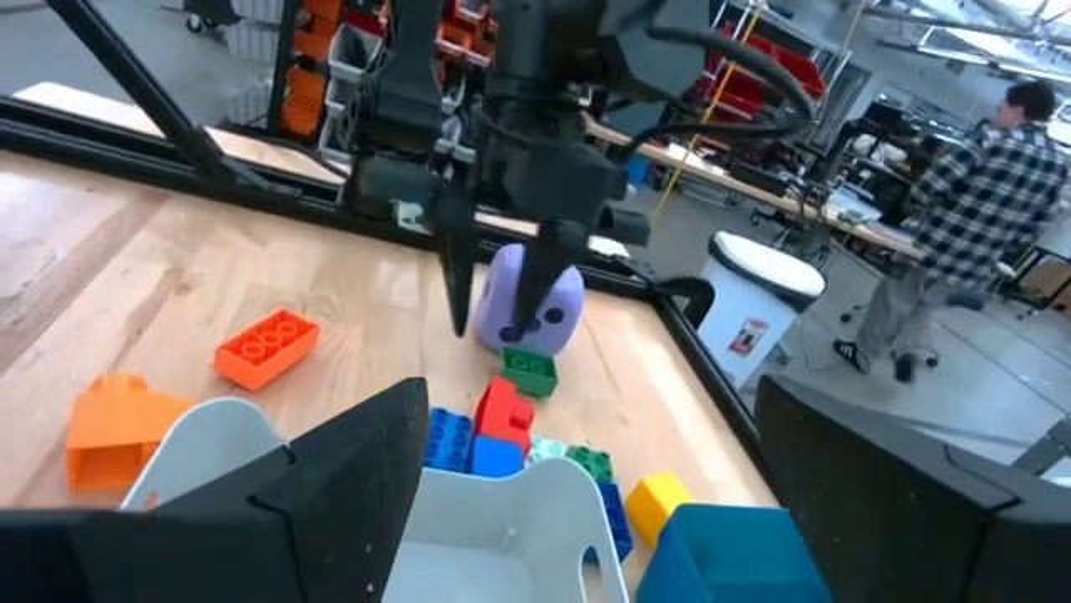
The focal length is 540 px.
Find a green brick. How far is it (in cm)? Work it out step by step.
Pixel: (529, 371)
Edge pixels: (503, 367), (557, 380)
Apparent size = √((557 - 503)² + (380 - 367)²) = 56 px
Real size ≈ 4.5 cm
Distance = focal length × real size / apparent size = 540 × 4.5 / 56 = 43.4 cm
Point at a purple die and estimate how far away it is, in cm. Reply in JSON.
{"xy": [544, 340], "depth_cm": 47.3}
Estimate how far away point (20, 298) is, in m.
0.34
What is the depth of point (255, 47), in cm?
228.5
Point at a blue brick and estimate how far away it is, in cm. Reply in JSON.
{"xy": [496, 461], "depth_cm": 33.5}
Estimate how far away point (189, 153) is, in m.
0.50
